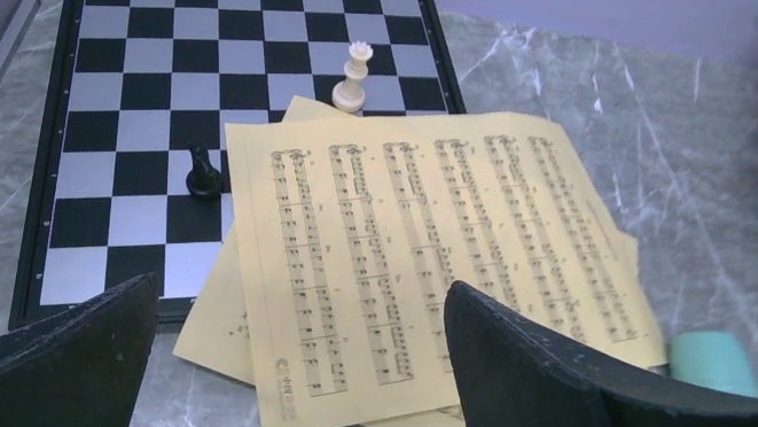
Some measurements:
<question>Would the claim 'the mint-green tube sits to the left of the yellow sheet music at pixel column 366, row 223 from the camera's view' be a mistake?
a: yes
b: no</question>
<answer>a</answer>
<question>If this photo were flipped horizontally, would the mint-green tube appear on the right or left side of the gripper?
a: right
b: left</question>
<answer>b</answer>
